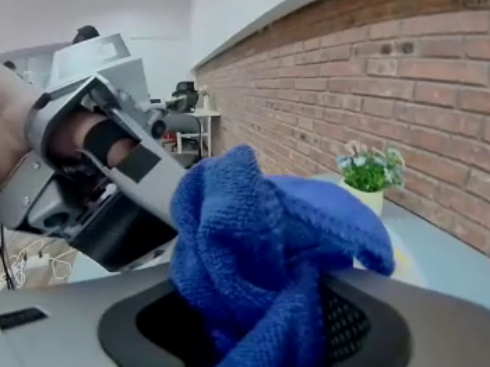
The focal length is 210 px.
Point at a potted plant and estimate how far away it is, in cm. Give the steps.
Position in the image: (369, 170)
Endpoints: (347, 152), (392, 186)
Apparent size = sqrt((392 - 347)^2 + (186 - 152)^2) = 56 px
Actual size: about 13.4 cm
Distance from the camera = focal length * actual size / apparent size = 210 * 13.4 / 56 = 50.2 cm
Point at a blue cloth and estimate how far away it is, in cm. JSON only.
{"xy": [257, 243], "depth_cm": 7.6}
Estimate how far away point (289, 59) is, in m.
1.014
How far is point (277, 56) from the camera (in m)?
1.117
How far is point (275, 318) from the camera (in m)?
0.067
